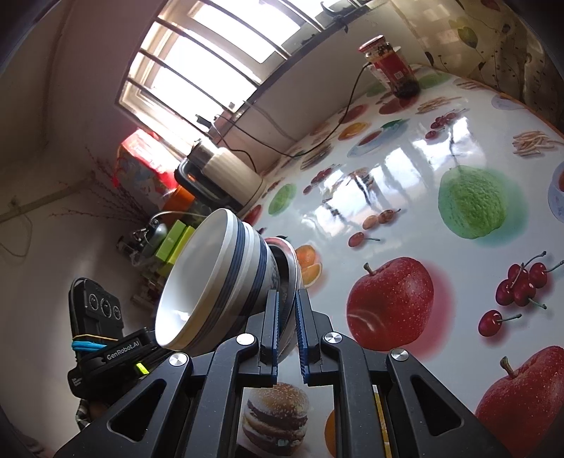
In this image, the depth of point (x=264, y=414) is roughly 17 centimeters.
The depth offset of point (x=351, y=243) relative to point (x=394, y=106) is -9 centimeters.
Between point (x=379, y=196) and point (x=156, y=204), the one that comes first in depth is point (x=379, y=196).
